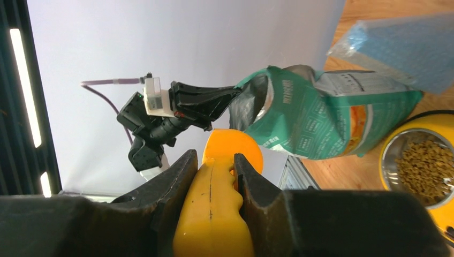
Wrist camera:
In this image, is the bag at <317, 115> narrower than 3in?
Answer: No
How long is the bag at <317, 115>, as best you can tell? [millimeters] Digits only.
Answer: 337
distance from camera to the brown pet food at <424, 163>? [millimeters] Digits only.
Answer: 407
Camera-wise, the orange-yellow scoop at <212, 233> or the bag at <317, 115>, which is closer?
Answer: orange-yellow scoop
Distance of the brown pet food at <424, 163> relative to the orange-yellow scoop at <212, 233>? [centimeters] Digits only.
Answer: 49.9
